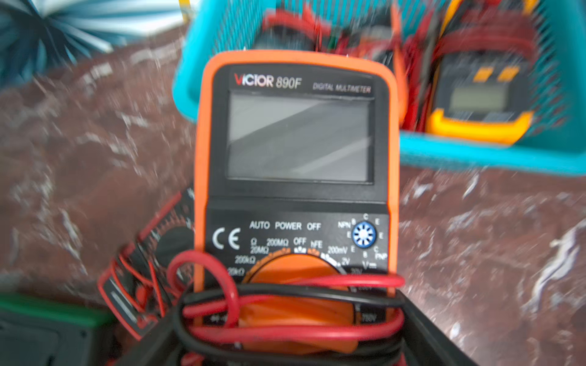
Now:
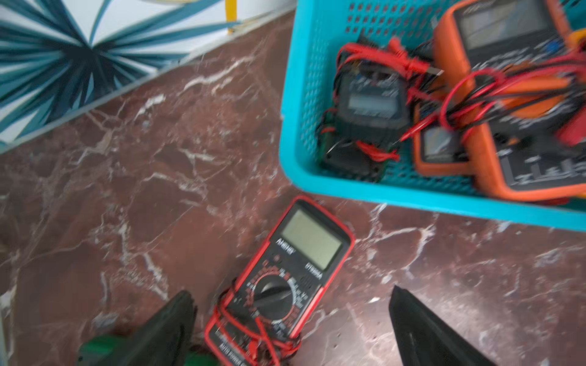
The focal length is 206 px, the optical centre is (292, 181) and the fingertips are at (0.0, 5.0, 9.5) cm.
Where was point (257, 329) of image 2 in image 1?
[150, 276]
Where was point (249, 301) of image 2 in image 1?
[151, 249]
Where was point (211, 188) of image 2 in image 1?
[142, 150]
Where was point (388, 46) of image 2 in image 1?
[304, 11]
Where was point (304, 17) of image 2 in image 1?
out of view
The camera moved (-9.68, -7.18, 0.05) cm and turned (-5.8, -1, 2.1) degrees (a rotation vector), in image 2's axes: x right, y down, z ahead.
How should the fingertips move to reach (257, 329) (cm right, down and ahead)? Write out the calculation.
Same point in image 1: (150, 276)
Lens distortion: small
Corrected for the turn = (150, 276) rotated by (5.8, 1, -2.1) degrees = (164, 256)
Disparity in x = 164 - 257 = -93 px
Pixels from centre = 164 - 292 = -128 px
Depth = (focal length · move right - pixels from centre · move ahead) / disparity = (206 · (-9.68) - (-128) · 0.05) / (-93) = (-1994.08 - (-6.4)) / (-93) = -1987.68 / (-93) = 21.4 cm
Right of the camera ≈ -3.6 cm
Down from the camera ≈ 14.5 cm
From the fingertips = (right, down, depth) - fingertips = (-3.6, 14.5, 21.4) - (0.0, 5.0, 9.5) = (-3.6, 9.5, 11.9) cm
Between the fingers? no
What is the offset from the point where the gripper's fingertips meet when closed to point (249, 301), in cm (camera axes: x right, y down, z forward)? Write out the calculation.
Same point in image 1: (151, 249)
Lens distortion: small
Corrected for the turn = (151, 249) rotated by (5.8, 1, -2.1) degrees = (162, 231)
Disparity in x = 162 - 249 = -87 px
Pixels from centre = 162 - 292 = -130 px
Depth = (focal length · move right - pixels from centre · move ahead) / disparity = (206 · (-9.68) - (-130) · 0.05) / (-87) = (-1994.08 - (-6.5)) / (-87) = -1987.58 / (-87) = 22.8 cm
Right of the camera ≈ -4.8 cm
Down from the camera ≈ 12.4 cm
From the fingertips = (right, down, depth) - fingertips = (-4.8, 12.4, 22.8) - (0.0, 5.0, 9.5) = (-4.8, 7.4, 13.3) cm
Between the fingers? no
